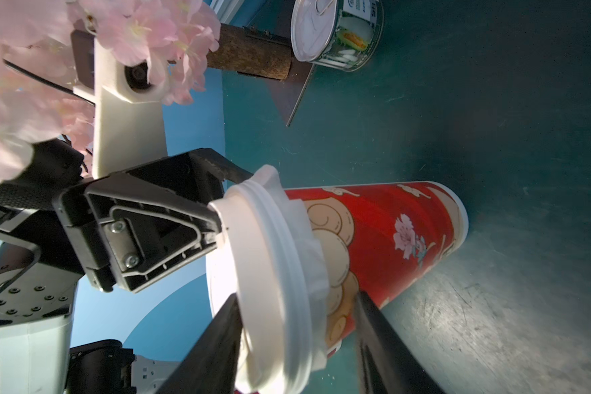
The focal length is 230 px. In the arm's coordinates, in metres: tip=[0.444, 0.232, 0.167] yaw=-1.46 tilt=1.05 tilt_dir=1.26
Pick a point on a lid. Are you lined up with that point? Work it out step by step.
Lid: at (316, 4)
Spot straight below the gripper: (437, 253)
Error right in the image ≈ -0.112 m
Error up in the image ≈ 0.202 m
Image right, in the arm's axes = (cos(yaw), sin(yaw)) = (cos(-1.46), sin(-1.46)) = (0.111, -0.994)
Image up, in the arm's axes = (-sin(yaw), cos(yaw)) = (0.994, 0.111)
Move = error right · image right + error up · image up = -0.112 · (0.111, -0.994) + 0.202 · (0.994, 0.111) = (0.188, 0.134) m
New position = tip + move = (0.444, 0.232) + (0.188, 0.134) = (0.632, 0.366) m
Distance to move = √(0.188² + 0.134²) = 0.231 m
Lined up (within 0.02 m)? 0.231 ≥ 0.02, so no
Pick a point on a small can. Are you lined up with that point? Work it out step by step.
Small can: at (336, 23)
Spot straight below the gripper: (437, 253)
Error right in the image ≈ -0.084 m
Error up in the image ≈ 0.173 m
Image right, in the arm's axes = (cos(yaw), sin(yaw)) = (cos(-1.46), sin(-1.46)) = (0.111, -0.994)
Image up, in the arm's axes = (-sin(yaw), cos(yaw)) = (0.994, 0.111)
Move = error right · image right + error up · image up = -0.084 · (0.111, -0.994) + 0.173 · (0.994, 0.111) = (0.163, 0.103) m
New position = tip + move = (0.444, 0.232) + (0.163, 0.103) = (0.607, 0.335) m
Distance to move = √(0.163² + 0.103²) = 0.193 m
Lined up (within 0.02 m)? 0.193 ≥ 0.02, so no
